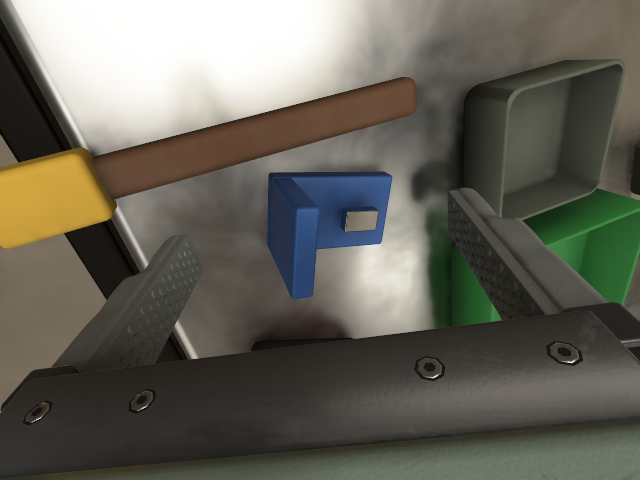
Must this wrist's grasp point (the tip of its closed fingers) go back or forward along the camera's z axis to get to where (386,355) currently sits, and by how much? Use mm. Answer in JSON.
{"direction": "back", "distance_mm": 92}

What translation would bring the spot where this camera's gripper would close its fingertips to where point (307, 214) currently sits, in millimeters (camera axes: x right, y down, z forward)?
(-4, -8, 7)

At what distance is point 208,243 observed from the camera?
21.7 cm

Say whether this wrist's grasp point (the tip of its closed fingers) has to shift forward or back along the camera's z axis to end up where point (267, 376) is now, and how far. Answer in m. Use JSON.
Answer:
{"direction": "back", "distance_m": 0.091}

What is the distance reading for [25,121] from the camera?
0.598 metres

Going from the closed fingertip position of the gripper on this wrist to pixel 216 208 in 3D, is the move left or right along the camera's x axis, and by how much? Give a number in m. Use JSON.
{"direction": "left", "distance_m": 0.061}

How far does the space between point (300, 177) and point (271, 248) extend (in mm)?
47

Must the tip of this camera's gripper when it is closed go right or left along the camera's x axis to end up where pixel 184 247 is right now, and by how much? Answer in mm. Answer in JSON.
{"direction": "left", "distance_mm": 56}

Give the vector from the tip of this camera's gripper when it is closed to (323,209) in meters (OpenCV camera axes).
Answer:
(0.003, -0.016, 0.067)

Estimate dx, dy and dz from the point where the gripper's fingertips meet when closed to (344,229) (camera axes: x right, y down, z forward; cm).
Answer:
(1.6, -0.3, 6.3)

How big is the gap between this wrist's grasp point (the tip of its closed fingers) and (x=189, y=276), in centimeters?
5.7

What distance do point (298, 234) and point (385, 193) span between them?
0.297 ft

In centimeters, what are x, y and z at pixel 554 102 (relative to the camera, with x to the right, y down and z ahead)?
(17.1, -10.0, 25.5)

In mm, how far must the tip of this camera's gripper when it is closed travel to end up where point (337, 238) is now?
81

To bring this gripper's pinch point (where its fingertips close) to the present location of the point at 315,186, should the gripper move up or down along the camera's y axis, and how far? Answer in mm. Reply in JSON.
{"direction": "up", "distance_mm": 29}

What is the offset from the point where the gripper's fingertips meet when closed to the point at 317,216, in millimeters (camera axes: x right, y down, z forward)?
(0, -8, 9)

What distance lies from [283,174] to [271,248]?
0.046 metres

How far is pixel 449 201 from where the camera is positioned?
0.141 meters

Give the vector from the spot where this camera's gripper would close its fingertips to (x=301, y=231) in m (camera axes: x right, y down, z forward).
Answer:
(-0.007, -0.001, 0.009)

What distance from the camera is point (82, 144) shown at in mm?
174
